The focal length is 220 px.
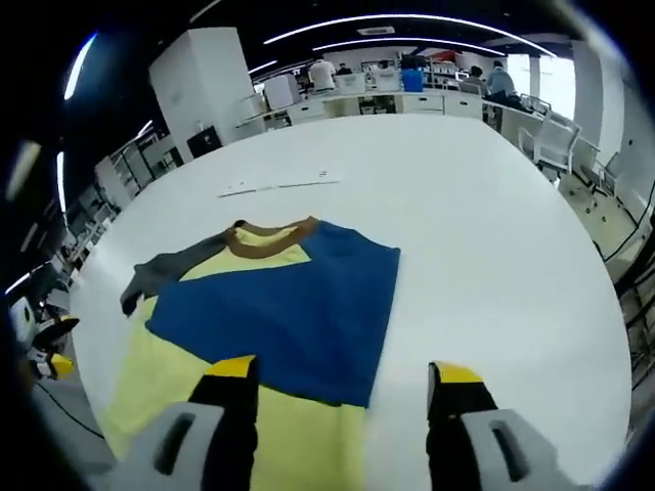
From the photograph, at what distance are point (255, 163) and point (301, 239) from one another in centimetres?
42.9

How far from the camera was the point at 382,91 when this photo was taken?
5.202 feet

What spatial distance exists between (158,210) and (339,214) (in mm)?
710

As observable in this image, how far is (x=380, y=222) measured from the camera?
260 mm

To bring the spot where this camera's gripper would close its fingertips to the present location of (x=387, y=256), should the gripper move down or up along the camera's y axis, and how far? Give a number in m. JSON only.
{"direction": "up", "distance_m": 0.062}

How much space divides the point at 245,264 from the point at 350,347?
0.545 ft

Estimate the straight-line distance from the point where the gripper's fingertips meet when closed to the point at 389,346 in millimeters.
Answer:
44

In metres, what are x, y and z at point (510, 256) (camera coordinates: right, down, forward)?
(0.193, -0.007, 0.186)

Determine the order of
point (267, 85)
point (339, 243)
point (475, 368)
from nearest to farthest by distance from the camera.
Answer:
point (475, 368)
point (339, 243)
point (267, 85)

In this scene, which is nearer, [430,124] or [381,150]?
[381,150]

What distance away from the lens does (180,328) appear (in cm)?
19.5

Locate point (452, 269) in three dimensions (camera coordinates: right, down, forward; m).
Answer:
(0.114, 0.007, 0.194)

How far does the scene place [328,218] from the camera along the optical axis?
0.28 m

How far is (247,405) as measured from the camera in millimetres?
70

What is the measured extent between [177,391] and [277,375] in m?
0.13

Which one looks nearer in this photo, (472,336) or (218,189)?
(472,336)

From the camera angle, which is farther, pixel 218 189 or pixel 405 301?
pixel 218 189

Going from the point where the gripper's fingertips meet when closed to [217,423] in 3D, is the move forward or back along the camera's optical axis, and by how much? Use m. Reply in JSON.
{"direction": "back", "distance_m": 0.079}

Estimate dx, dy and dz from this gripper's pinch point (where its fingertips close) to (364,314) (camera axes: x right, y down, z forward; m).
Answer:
(0.011, -0.012, 0.047)

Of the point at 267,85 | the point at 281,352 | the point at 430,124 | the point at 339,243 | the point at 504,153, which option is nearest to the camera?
the point at 281,352

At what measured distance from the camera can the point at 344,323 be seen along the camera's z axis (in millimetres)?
173

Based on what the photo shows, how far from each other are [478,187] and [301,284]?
1.008ft

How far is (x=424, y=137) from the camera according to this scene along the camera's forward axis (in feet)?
1.51

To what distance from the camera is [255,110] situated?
72.49 inches

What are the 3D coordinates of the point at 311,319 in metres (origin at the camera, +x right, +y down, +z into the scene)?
(-0.023, 0.050, 0.181)

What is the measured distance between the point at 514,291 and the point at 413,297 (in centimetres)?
10.9

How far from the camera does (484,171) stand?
0.31 metres
